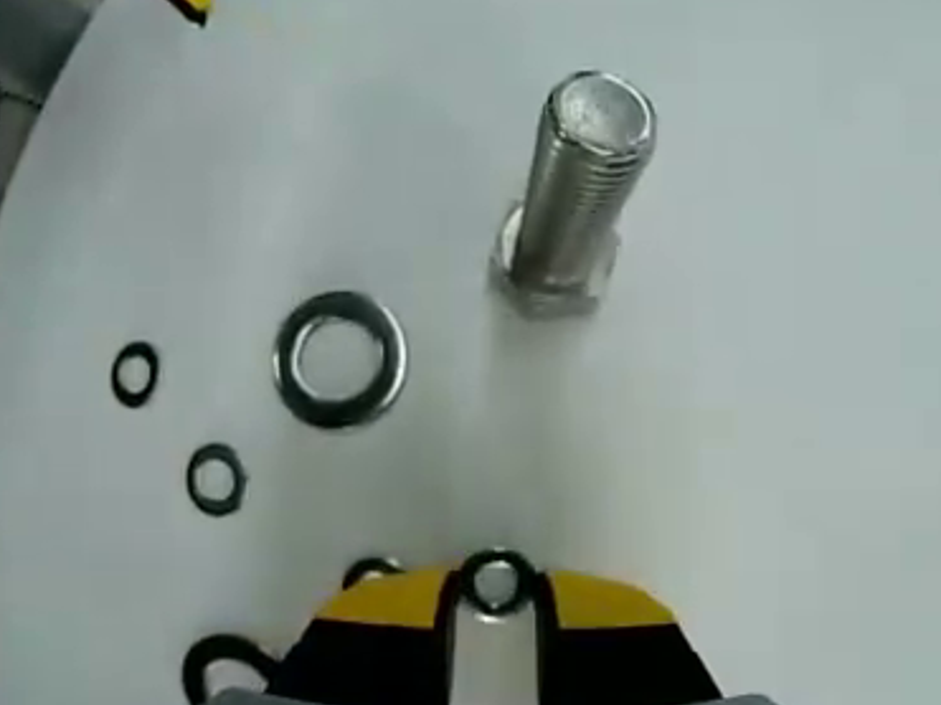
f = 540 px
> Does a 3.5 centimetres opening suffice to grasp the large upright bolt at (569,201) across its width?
Yep.
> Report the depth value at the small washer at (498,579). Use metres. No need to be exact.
Approx. 0.12 metres.
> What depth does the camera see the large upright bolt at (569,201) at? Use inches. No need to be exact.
Approx. 4 inches.
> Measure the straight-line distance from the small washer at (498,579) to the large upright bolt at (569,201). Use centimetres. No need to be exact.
Approx. 9 centimetres.
